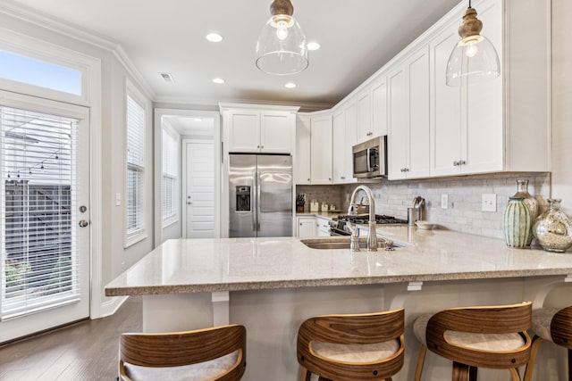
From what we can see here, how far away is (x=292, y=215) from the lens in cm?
422

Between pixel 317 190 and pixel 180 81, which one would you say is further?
pixel 317 190

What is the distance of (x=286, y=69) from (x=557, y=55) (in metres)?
1.61

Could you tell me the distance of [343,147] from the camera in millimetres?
4023

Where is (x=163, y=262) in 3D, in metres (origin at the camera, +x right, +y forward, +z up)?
(-0.58, 1.39, -0.34)

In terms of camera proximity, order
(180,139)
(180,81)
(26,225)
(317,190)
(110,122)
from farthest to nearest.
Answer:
(180,139), (317,190), (180,81), (110,122), (26,225)

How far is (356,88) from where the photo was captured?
3807 millimetres

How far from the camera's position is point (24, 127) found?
2.42 metres

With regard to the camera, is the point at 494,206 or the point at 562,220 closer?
the point at 562,220

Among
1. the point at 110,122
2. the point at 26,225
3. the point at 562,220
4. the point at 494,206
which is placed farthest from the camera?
the point at 110,122

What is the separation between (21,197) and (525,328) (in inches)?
134

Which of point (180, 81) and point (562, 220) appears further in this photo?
point (180, 81)

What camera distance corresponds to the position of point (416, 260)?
1410 millimetres

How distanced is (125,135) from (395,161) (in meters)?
2.89

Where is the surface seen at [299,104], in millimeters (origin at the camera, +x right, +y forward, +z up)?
(226, 4801, 1399)

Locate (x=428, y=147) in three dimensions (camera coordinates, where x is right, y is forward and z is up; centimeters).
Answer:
(112, 231, 34)

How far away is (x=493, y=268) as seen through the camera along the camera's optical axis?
4.12 ft

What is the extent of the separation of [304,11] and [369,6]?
51 cm

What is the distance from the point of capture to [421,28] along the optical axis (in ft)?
8.68

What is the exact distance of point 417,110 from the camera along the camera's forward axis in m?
2.42

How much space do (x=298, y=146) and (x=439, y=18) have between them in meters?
2.44

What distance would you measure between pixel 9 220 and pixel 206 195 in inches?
175

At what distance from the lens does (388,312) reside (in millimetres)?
1137
